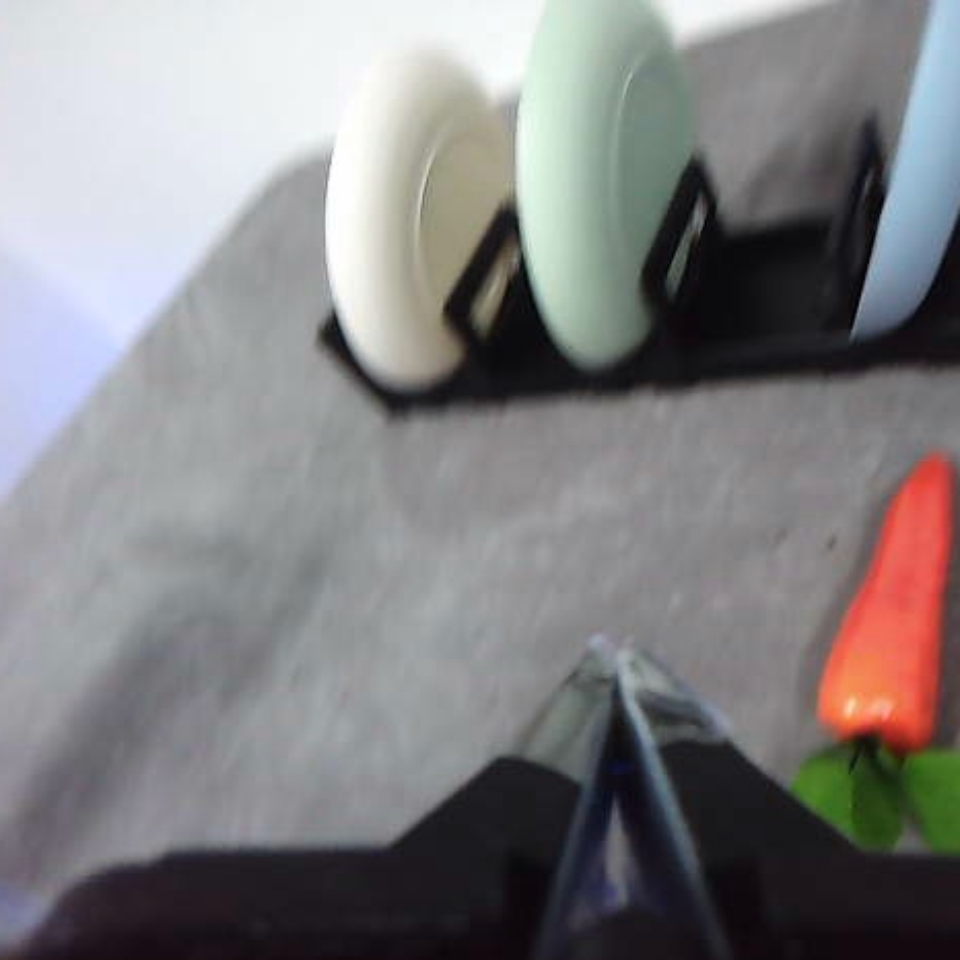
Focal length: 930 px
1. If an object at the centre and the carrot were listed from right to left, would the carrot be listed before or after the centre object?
before
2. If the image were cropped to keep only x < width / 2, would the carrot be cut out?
yes
